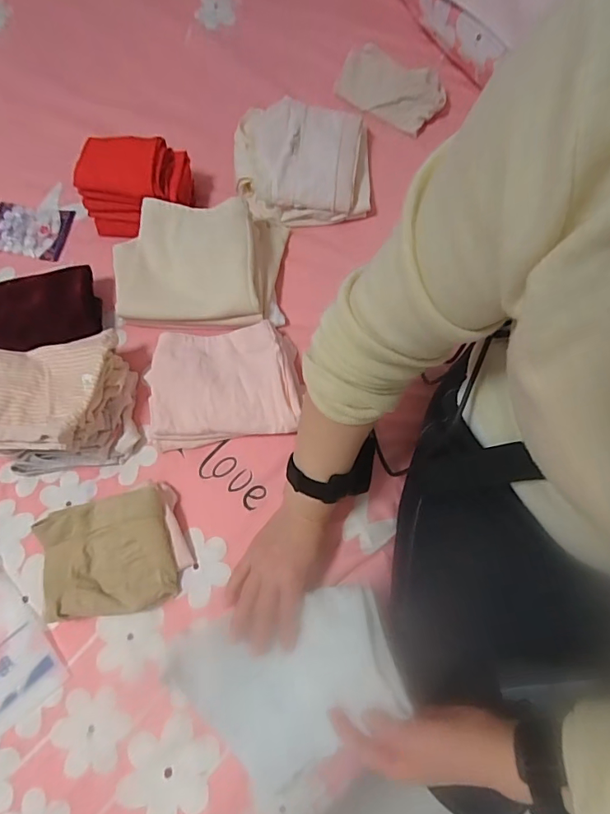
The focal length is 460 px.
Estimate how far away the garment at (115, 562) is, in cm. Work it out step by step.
Edges: (42, 570), (174, 545)
Real span ~ 14.1 cm
Apparent span = sqrt((174 - 42)**2 + (570 - 545)**2) = 134 px
Distance from the camera = focal length * real span / apparent span = 460 * 14.1 / 134 = 48.4 cm
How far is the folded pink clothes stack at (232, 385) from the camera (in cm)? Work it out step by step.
Edges: (146, 383), (299, 383)
Real span ~ 17.8 cm
Apparent span = 299 - 146 = 153 px
Distance from the camera = focal length * real span / apparent span = 460 * 17.8 / 153 = 53.5 cm
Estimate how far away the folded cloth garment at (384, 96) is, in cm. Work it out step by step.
Edges: (343, 63), (442, 111)
Real span ~ 15.4 cm
Apparent span = sqrt((442 - 343)**2 + (111 - 63)**2) = 110 px
Distance from the camera = focal length * real span / apparent span = 460 * 15.4 / 110 = 64.4 cm
